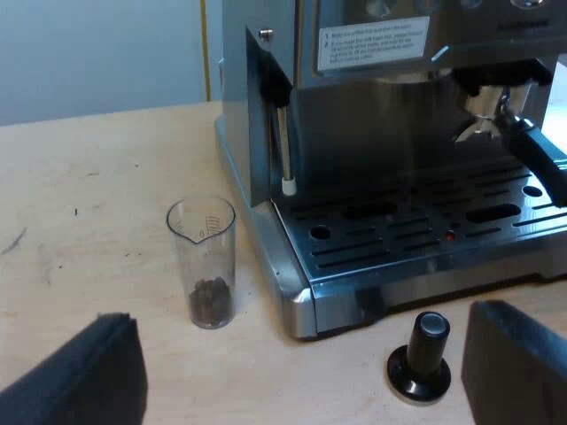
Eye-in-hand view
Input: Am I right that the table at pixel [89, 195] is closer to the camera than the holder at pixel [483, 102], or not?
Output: No
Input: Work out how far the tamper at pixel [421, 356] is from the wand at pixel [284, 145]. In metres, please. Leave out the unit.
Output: 0.201
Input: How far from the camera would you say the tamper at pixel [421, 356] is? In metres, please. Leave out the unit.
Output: 0.398
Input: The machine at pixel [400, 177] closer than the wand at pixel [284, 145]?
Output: No
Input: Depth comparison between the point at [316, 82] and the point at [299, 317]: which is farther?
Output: point at [299, 317]
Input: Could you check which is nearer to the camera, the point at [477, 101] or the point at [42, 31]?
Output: point at [477, 101]
